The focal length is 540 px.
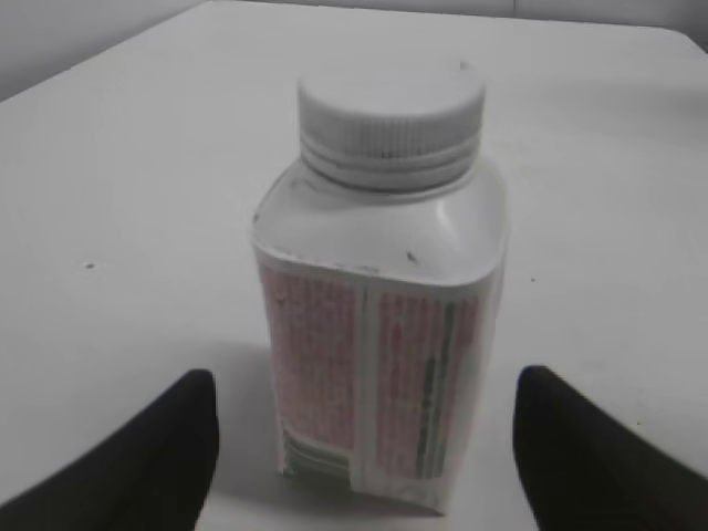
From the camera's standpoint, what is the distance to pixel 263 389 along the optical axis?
23.3 cm

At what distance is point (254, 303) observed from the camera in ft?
0.89

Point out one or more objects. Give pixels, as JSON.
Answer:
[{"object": "bottle", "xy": [382, 355]}]

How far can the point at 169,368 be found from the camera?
0.785 feet

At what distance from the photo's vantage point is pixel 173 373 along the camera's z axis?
23.8 cm

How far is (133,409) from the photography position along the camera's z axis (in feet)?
0.73

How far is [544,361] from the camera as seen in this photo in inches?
9.33

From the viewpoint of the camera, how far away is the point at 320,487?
7.95 inches

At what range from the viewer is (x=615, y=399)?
224 millimetres
